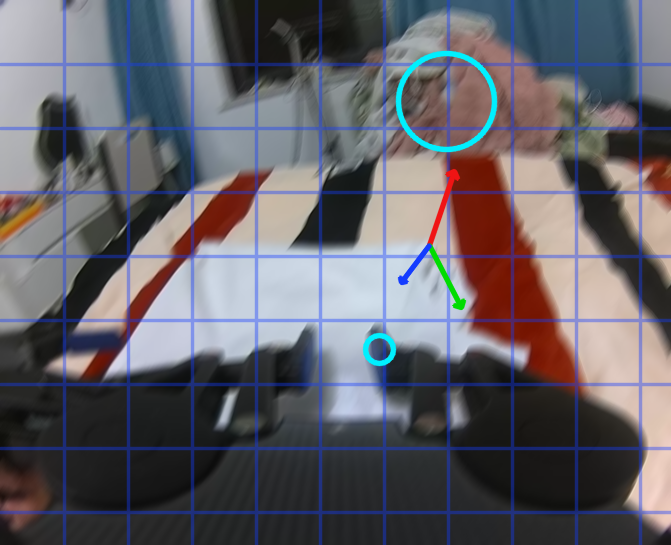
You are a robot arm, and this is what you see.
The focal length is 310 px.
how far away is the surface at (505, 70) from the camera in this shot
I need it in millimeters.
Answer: 800
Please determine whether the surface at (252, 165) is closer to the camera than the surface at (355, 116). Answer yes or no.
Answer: No.
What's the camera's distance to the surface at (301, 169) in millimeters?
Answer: 574
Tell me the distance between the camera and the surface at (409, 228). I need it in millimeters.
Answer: 356
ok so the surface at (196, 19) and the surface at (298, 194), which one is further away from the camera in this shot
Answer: surface at (196, 19)
